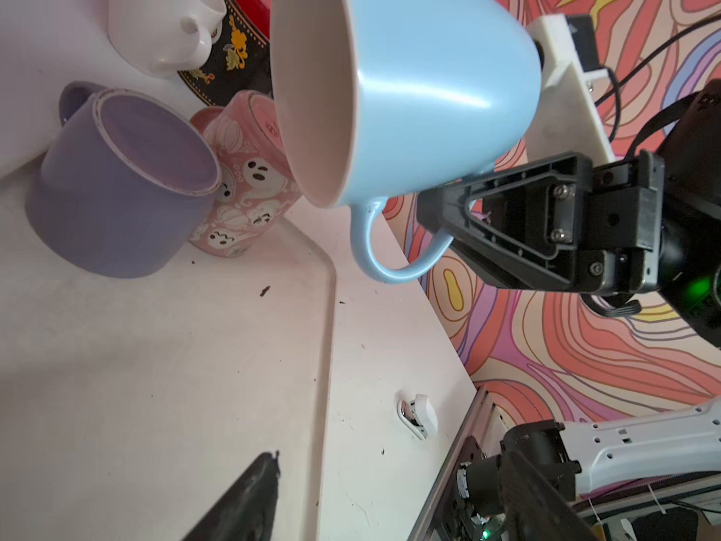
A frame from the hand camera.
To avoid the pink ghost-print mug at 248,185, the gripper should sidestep right.
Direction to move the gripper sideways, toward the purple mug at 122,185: left.
